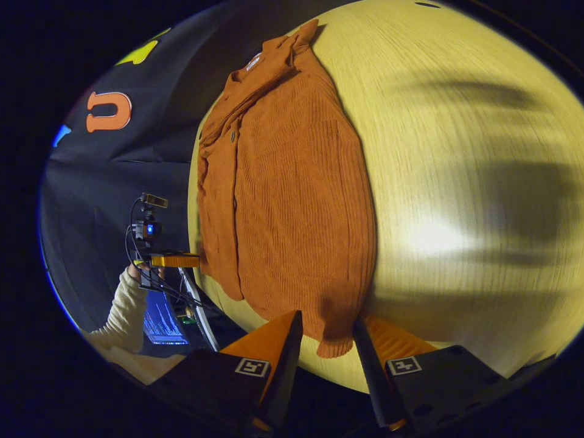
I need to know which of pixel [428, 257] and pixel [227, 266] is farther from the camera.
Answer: pixel [227, 266]
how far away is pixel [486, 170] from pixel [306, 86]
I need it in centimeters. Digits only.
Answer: 20.5
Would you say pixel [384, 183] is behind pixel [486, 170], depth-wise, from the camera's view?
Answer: yes
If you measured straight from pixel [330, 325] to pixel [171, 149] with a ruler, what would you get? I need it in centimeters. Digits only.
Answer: 110.3
